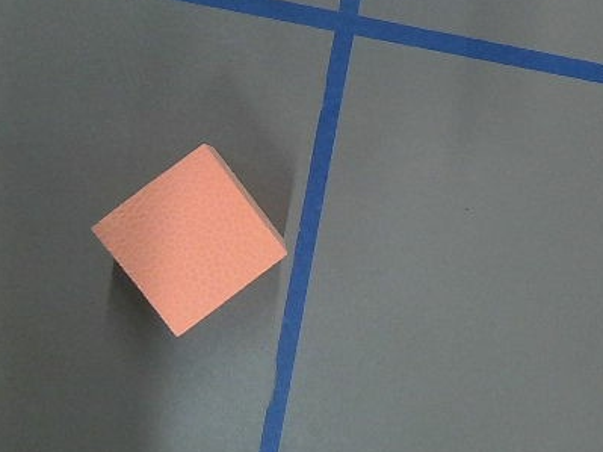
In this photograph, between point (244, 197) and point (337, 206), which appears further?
point (337, 206)

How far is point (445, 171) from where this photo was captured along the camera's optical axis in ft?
1.20

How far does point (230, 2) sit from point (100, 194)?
118 mm

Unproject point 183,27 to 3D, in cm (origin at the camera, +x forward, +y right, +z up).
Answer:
(35.4, -5.9, 10.0)

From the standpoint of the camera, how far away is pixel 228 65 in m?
0.36

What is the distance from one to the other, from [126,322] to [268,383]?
8.1 cm

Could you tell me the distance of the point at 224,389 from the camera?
0.37 meters

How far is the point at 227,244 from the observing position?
11.92 inches

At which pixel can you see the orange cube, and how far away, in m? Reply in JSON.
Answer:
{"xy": [189, 239], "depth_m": 0.302}

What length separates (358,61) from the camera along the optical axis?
0.36 meters

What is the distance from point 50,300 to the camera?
1.193ft

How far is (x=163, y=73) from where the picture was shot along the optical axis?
1.167 ft

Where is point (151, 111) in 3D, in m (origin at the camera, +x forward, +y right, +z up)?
(0.357, -0.076, 0.058)

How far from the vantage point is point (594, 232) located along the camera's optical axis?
14.63 inches

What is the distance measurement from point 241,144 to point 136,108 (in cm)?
5.5

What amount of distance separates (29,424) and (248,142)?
0.18 metres

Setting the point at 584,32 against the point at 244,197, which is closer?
the point at 244,197

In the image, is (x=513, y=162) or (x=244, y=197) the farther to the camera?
(x=513, y=162)
